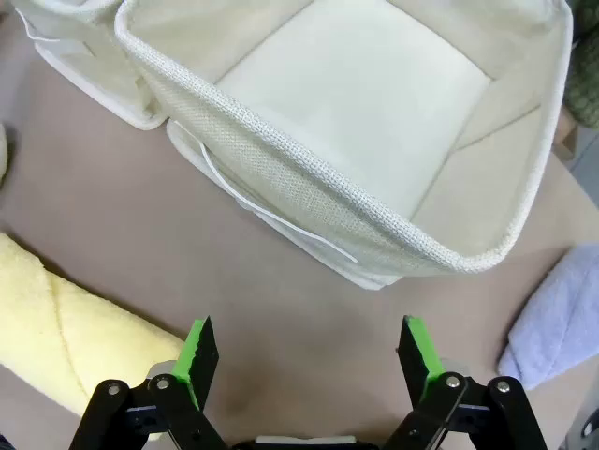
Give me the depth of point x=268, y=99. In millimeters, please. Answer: 267 millimeters
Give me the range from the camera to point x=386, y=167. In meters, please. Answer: 0.271 meters
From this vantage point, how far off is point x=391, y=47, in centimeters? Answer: 29.5 centimeters
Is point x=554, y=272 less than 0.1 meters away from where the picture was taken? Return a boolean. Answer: false
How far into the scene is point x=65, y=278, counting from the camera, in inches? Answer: 8.9 inches
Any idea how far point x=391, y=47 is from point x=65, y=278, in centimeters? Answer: 36.2 centimeters
